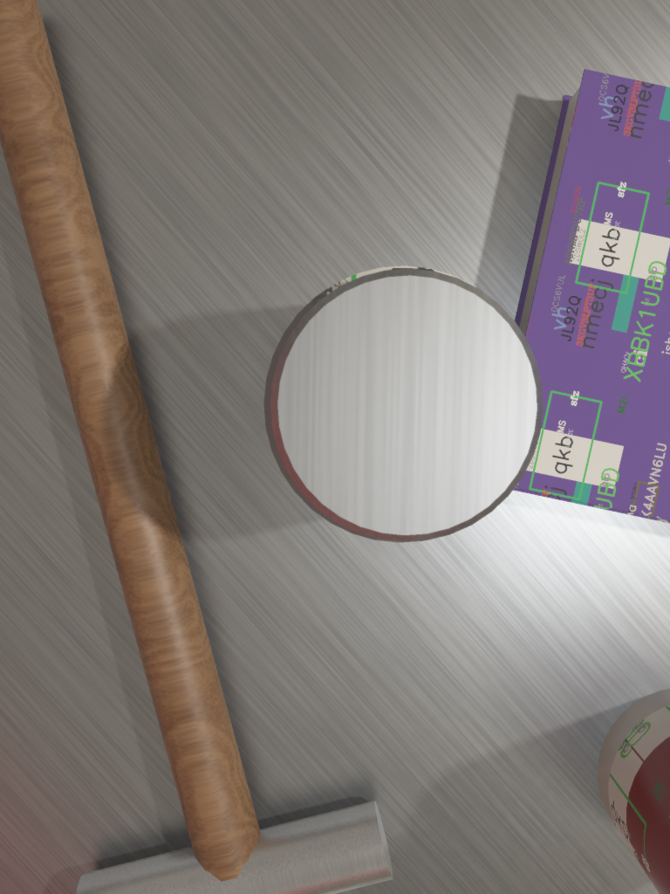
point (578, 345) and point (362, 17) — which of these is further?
point (362, 17)

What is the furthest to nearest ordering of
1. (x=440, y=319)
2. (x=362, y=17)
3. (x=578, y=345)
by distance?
(x=362, y=17) > (x=578, y=345) > (x=440, y=319)

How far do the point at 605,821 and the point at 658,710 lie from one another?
52mm

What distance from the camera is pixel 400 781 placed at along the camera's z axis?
360 millimetres

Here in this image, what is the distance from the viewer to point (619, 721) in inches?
14.00

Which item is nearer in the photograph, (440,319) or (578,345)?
(440,319)

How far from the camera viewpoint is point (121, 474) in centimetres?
32.8

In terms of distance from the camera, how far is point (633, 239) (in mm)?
320

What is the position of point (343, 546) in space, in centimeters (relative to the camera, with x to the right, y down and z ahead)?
(0.3, 3.6, 35.5)

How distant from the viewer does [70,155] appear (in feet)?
1.077

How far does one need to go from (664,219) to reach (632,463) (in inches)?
3.21

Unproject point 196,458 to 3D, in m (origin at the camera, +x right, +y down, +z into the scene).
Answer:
(-0.051, 0.004, 0.353)

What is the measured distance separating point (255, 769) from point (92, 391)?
15.2 cm

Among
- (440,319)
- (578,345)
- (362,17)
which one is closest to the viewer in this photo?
(440,319)

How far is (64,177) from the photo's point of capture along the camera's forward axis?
32.5 centimetres

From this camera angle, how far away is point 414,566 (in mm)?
355

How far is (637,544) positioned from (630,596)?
2.0 centimetres

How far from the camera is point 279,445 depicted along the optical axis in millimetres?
245

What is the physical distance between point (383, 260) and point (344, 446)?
12.6 cm

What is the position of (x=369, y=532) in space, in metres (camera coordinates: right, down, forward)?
(0.009, 0.022, 0.246)

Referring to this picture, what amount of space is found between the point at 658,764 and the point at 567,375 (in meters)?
0.130

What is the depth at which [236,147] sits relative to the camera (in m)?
0.347
